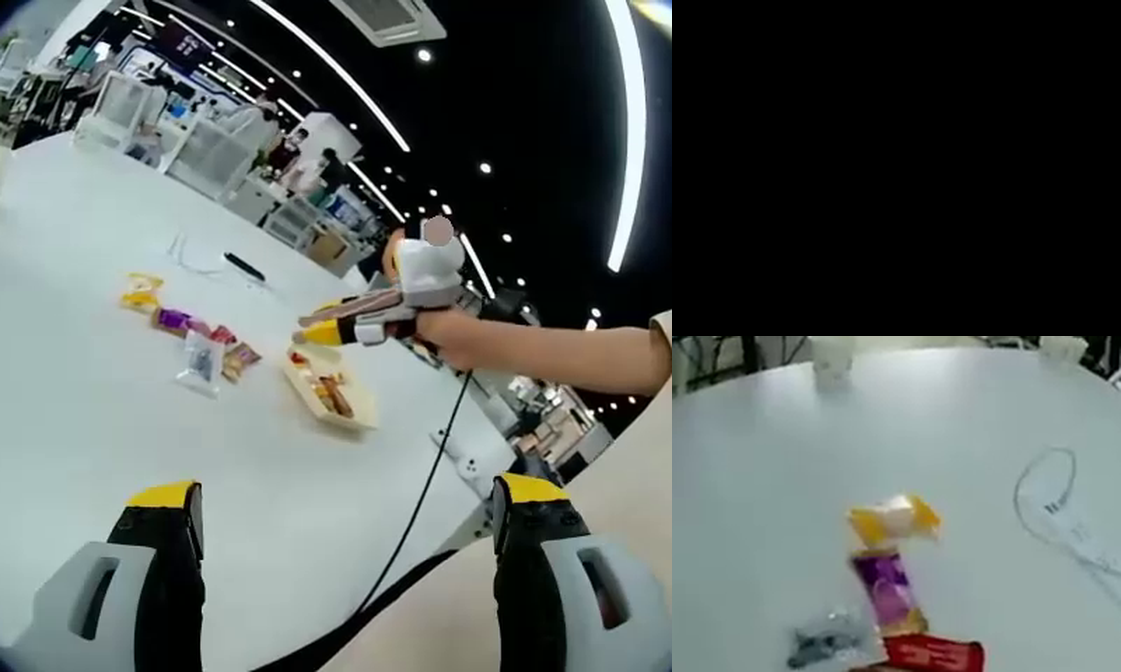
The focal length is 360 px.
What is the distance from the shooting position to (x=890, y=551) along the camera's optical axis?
11.93 inches

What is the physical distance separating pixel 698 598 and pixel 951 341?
3.467 meters

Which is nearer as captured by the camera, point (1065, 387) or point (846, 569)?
point (846, 569)

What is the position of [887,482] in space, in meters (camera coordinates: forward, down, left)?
(0.382, -0.023, 0.010)

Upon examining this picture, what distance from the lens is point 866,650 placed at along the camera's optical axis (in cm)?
22.3

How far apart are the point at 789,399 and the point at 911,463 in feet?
0.768

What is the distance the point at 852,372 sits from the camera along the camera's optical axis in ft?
1.959

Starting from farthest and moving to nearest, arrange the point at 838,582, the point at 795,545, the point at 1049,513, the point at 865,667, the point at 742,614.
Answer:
the point at 1049,513 > the point at 795,545 > the point at 838,582 > the point at 742,614 > the point at 865,667

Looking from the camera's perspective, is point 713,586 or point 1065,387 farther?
point 1065,387

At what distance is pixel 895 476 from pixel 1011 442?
18.5cm

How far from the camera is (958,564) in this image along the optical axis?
12.15 inches

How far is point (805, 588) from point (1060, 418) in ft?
1.646

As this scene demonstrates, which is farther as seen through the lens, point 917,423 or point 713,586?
point 917,423

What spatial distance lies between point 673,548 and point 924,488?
263 mm

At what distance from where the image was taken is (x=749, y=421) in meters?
0.463

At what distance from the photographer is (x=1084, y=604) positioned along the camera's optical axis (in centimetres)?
28.5

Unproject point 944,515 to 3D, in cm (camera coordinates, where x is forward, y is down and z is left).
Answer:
(35.4, 1.1, -4.7)

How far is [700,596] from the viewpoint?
26.3 centimetres

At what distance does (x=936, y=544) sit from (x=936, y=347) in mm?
3114

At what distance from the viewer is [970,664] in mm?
230

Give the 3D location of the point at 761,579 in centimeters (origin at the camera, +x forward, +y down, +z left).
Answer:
(28.1, 5.8, 11.3)

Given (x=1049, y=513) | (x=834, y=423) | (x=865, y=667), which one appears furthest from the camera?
(x=834, y=423)

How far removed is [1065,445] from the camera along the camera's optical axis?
0.496 m
